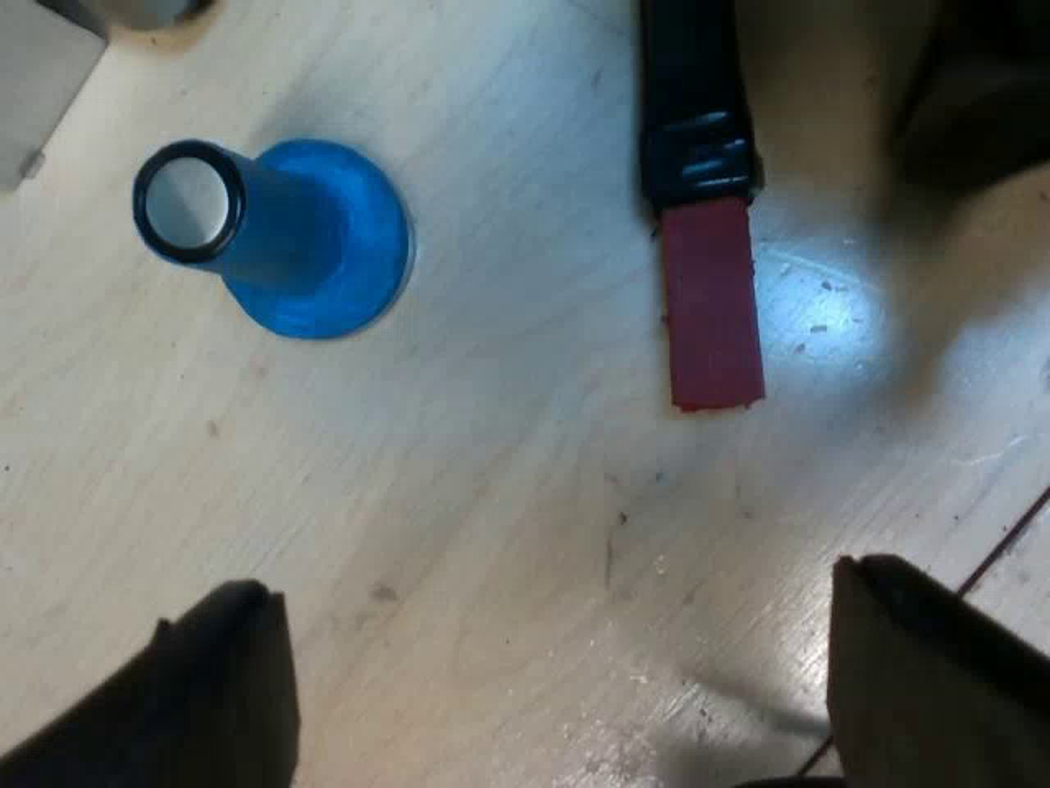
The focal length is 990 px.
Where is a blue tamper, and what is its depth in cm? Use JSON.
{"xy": [304, 230], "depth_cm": 22.6}
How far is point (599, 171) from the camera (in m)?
0.253
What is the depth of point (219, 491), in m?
0.278
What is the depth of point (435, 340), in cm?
26.4
